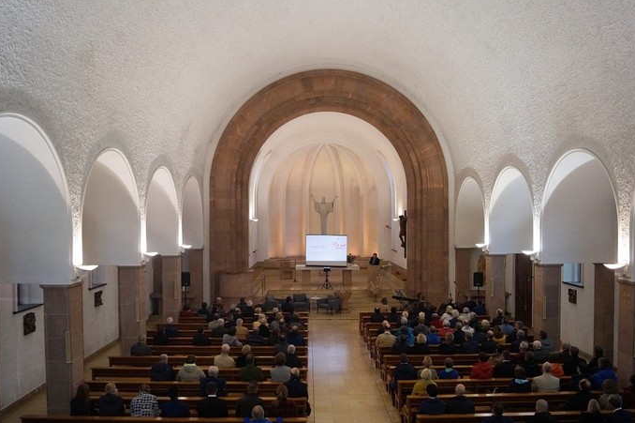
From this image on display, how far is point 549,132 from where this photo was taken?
11.0 meters

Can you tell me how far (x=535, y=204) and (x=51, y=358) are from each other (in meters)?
9.53

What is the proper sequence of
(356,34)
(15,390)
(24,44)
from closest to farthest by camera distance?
1. (24,44)
2. (15,390)
3. (356,34)

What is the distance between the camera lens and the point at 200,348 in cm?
1161

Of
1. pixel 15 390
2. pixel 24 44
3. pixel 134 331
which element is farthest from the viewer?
pixel 134 331

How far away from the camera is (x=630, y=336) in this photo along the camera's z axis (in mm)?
8960

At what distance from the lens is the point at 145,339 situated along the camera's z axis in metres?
11.6

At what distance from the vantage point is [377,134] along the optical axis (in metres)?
22.9

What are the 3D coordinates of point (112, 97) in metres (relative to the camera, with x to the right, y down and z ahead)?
(-3.34, -1.86, 9.54)

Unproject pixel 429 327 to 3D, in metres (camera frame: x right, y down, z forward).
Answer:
(2.48, 2.57, 12.86)

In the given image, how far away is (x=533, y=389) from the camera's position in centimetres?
856

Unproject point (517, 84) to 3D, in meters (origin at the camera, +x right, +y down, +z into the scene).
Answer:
(3.80, -2.40, 11.08)

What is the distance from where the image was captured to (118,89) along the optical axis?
31.5 ft

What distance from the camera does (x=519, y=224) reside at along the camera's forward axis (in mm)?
15120

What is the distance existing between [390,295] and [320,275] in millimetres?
3117

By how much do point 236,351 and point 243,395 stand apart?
3198 mm

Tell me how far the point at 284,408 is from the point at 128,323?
5618 millimetres

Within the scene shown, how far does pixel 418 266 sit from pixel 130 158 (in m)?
10.9

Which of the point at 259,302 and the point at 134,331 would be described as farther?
the point at 259,302

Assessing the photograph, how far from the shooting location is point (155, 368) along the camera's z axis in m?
9.25

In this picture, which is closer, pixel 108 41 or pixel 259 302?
pixel 108 41

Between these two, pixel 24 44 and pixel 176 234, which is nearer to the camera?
pixel 24 44

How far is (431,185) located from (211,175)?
23.2 ft
